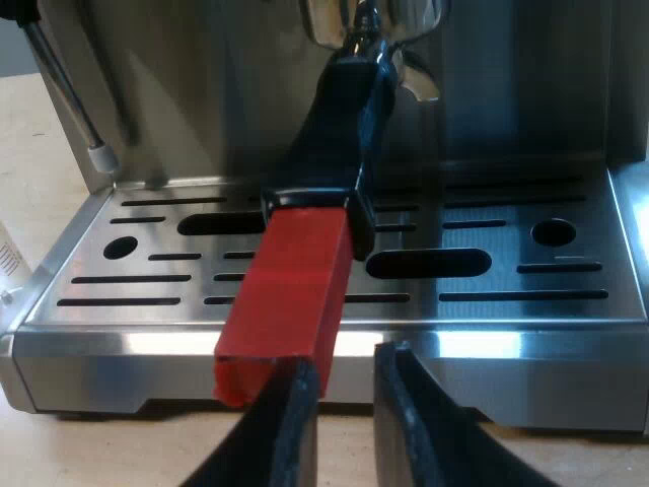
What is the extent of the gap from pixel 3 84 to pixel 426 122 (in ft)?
1.937

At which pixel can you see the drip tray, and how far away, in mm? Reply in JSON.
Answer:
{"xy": [101, 279], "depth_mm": 320}

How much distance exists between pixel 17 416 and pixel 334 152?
0.263 m

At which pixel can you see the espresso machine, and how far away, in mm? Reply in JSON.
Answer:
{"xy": [527, 101], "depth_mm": 305}

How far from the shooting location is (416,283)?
0.274m

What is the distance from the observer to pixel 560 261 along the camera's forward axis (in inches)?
10.55

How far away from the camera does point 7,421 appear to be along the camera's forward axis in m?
0.334

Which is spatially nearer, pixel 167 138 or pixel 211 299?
pixel 211 299

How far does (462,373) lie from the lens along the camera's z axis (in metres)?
0.251

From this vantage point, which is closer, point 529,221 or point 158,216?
point 529,221

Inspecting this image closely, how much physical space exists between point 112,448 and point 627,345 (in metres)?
0.240

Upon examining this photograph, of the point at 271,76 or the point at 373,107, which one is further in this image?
the point at 271,76

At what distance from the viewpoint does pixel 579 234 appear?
0.278 meters

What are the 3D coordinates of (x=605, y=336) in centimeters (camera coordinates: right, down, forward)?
(10.3, 3.1, 23.7)

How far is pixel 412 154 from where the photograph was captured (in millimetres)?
334

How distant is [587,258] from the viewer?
266 mm

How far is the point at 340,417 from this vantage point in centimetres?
29.6

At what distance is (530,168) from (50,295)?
25.2 cm

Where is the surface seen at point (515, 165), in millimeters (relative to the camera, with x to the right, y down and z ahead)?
(94, -46, 322)
